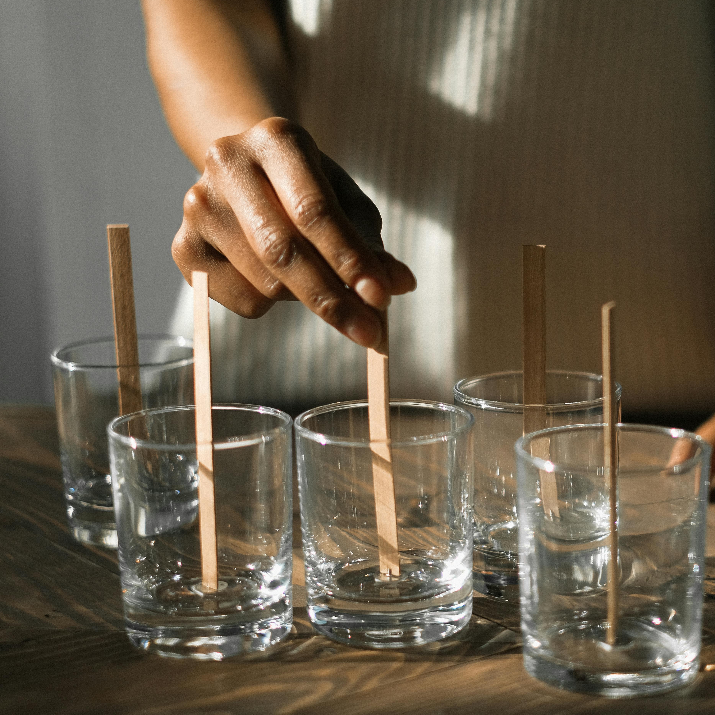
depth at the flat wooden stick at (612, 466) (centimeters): 57
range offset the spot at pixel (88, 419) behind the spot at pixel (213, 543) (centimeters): 14
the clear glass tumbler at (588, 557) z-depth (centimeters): 58
